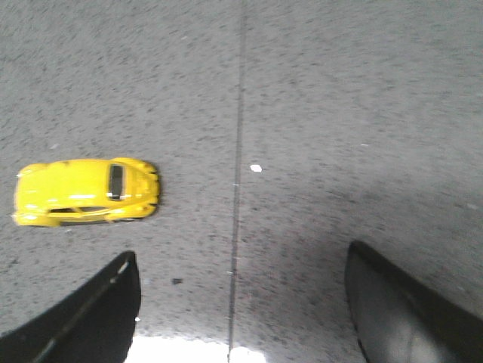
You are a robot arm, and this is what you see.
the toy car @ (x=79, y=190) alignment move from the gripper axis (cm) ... left 11.4, down 3.1
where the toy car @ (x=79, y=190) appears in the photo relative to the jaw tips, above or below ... above
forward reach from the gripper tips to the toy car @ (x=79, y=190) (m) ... 0.137
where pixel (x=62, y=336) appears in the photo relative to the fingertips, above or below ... below
